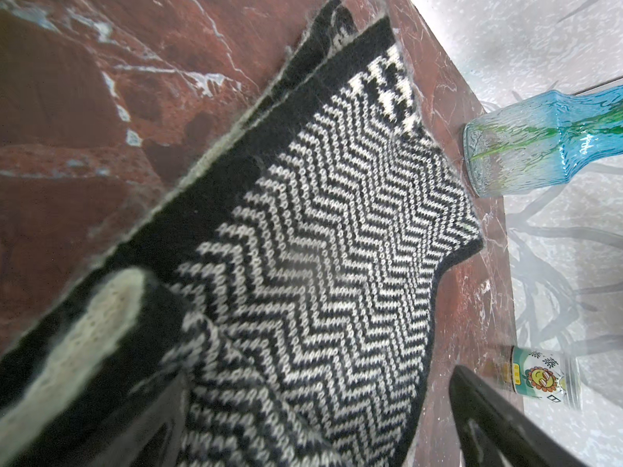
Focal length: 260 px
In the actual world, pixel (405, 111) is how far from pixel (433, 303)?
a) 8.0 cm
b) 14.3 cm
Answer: b) 14.3 cm
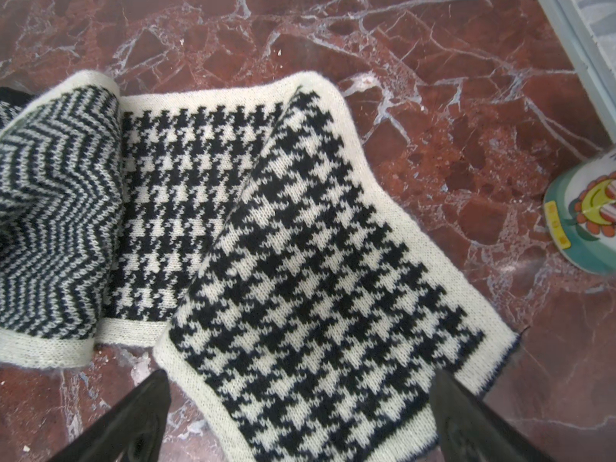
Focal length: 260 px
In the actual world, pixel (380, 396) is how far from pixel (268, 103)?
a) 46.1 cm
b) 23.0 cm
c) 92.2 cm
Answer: b) 23.0 cm
